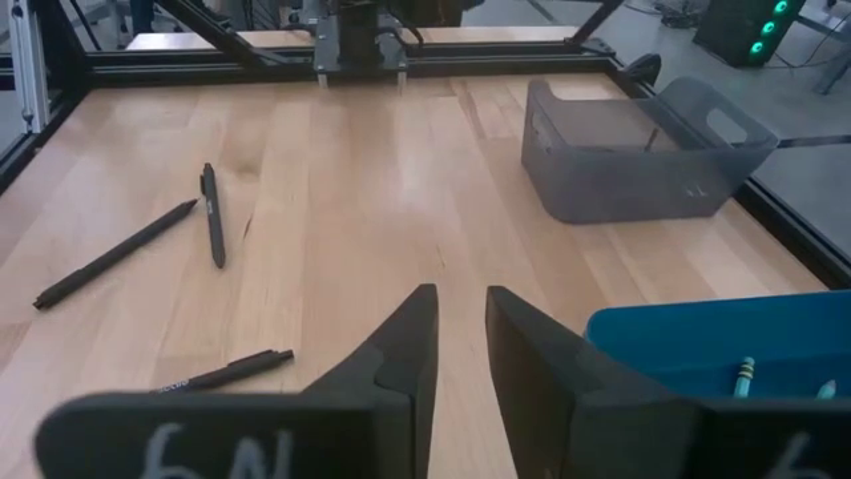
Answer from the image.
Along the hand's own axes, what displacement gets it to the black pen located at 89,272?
Left by 0.274 m / down by 0.087 m / forward by 0.206 m
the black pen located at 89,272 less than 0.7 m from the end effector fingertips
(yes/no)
Yes
